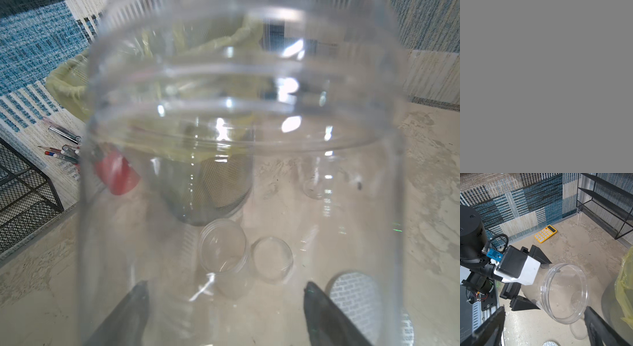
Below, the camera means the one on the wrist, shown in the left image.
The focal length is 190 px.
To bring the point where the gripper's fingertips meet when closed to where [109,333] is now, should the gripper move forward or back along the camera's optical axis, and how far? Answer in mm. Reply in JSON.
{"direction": "back", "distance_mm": 32}

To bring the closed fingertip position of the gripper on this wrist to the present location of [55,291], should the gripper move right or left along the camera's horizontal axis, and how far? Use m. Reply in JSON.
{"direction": "left", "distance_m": 0.322}

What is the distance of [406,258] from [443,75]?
47.8cm

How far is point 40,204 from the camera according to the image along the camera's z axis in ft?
1.47

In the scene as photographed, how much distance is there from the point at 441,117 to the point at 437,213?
25.4 cm

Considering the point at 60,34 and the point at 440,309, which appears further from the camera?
the point at 60,34

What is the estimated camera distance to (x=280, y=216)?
15.00 inches

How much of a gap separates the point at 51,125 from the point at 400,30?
2.833ft

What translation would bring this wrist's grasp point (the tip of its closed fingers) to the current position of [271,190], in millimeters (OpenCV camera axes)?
(88, -14, 315)

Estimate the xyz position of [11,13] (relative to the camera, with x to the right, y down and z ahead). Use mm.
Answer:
(-359, -245, 305)

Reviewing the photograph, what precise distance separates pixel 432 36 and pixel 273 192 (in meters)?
0.53

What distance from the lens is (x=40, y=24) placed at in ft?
1.09

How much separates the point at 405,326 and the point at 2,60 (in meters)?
0.72

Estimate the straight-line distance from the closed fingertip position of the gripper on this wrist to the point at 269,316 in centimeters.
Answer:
25.6

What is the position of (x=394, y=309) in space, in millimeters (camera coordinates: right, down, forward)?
(220, 169, 265)

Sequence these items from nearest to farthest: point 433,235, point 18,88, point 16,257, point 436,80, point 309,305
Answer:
point 309,305, point 433,235, point 18,88, point 16,257, point 436,80

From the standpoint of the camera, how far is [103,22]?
1.190 ft

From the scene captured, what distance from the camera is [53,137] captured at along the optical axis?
0.42 metres

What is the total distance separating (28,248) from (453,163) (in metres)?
0.89

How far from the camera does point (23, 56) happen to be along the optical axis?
0.34m

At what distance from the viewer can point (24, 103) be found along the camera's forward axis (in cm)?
36.5

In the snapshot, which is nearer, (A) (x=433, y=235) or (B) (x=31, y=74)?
(A) (x=433, y=235)

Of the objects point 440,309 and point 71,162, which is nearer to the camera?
point 440,309

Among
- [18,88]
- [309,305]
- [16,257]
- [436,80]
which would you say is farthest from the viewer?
[436,80]

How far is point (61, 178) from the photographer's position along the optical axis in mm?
459

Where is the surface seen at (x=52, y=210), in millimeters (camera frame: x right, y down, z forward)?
(-435, 85, 472)

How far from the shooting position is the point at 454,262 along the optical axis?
0.28 m
